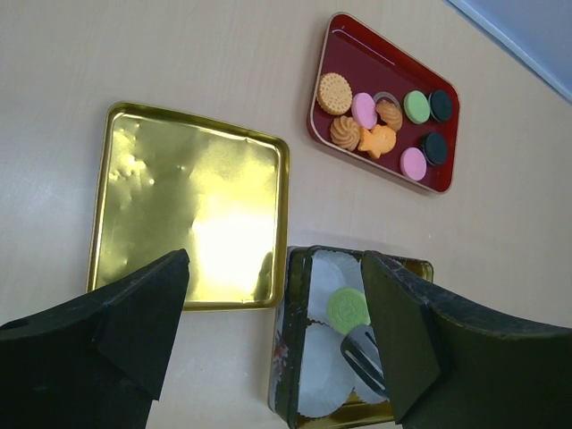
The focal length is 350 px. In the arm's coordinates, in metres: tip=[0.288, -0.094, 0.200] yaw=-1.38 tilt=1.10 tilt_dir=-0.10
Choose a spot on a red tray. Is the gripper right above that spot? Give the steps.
Red tray: at (374, 66)
Spot straight below the gripper: (179, 263)
Error right in the image ~ 0.232 m
Error up in the image ~ 0.251 m
Image right, in the arm's axes = (cos(yaw), sin(yaw)) = (cos(-1.38), sin(-1.38)) = (0.190, -0.982)
Image up, in the arm's axes = (-sin(yaw), cos(yaw)) = (0.982, 0.190)
Move = error right * image right + error up * image up = 0.232 * (0.190, -0.982) + 0.251 * (0.982, 0.190) = (0.291, -0.180) m
Target = tip + move = (0.288, -0.094) + (0.291, -0.180) = (0.579, -0.274) m
Distance to move = sqrt(0.291**2 + (-0.180)**2) = 0.342 m
Lined up (within 0.02 m)? 0.342 >= 0.02, so no
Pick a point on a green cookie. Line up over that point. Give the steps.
Green cookie: at (346, 310)
Spot straight below the gripper: (179, 263)
Error right in the image ~ 0.159 m
Error up in the image ~ -0.048 m
Image right, in the arm's axes = (cos(yaw), sin(yaw)) = (cos(-1.38), sin(-1.38)) = (0.190, -0.982)
Image up, in the arm's axes = (-sin(yaw), cos(yaw)) = (0.982, 0.190)
Move = error right * image right + error up * image up = 0.159 * (0.190, -0.982) + (-0.048) * (0.982, 0.190) = (-0.017, -0.165) m
Target = tip + move = (0.288, -0.094) + (-0.017, -0.165) = (0.271, -0.259) m
Distance to move = sqrt((-0.017)**2 + (-0.165)**2) = 0.166 m
Lined up already (within 0.02 m)? 0.166 >= 0.02, so no
